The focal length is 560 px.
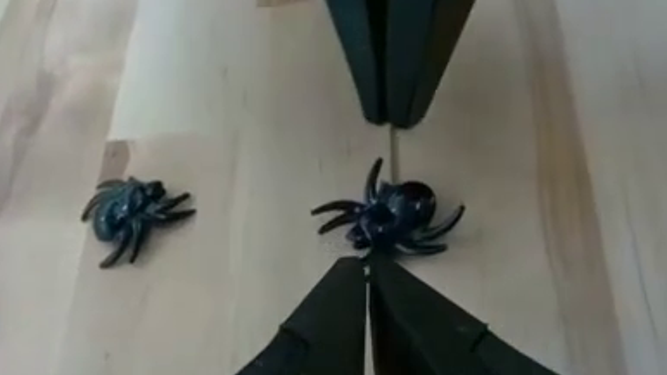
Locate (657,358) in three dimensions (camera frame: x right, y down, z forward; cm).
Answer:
(6.3, 3.3, 11.1)

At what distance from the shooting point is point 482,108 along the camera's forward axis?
14.3 centimetres

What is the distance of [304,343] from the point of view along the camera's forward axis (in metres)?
0.071

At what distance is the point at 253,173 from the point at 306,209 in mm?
19

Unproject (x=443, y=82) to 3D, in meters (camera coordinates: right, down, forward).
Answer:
(0.029, -0.028, 0.148)

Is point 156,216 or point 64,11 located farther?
point 64,11

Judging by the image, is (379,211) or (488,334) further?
(379,211)

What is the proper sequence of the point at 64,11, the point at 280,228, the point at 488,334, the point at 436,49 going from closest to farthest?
the point at 488,334
the point at 436,49
the point at 280,228
the point at 64,11

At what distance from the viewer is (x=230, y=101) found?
162 millimetres

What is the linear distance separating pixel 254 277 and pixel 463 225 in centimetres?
5.1

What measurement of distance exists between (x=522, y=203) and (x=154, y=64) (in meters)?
0.118

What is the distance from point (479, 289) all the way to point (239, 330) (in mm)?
56

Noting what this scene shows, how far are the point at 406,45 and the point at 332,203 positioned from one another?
4.3 cm

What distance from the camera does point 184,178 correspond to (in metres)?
0.154

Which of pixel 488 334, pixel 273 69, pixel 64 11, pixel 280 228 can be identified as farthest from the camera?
pixel 64 11

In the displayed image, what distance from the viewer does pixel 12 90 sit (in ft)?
0.608

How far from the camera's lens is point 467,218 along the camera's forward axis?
131mm

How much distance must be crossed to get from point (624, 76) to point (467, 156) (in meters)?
0.043

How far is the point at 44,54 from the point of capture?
190 millimetres

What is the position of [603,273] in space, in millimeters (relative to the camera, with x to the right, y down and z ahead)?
(57, 18, 119)

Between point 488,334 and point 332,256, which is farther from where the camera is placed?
point 332,256

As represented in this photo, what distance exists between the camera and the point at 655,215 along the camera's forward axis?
0.401ft

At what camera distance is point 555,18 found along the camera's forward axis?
149mm
